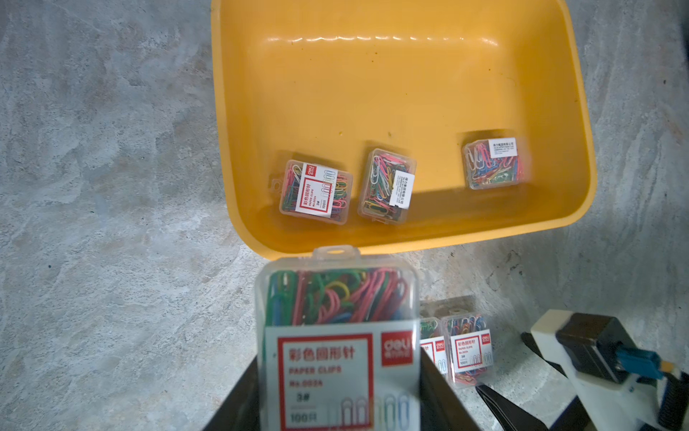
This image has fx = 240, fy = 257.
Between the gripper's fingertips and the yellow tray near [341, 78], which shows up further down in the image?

the gripper's fingertips

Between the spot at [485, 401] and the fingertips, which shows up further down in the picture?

the spot at [485, 401]

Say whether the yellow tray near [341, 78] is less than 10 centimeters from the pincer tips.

no

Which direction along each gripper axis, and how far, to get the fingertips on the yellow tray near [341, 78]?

right 0.1 centimeters / up 9.9 centimeters / forward 25.9 centimeters

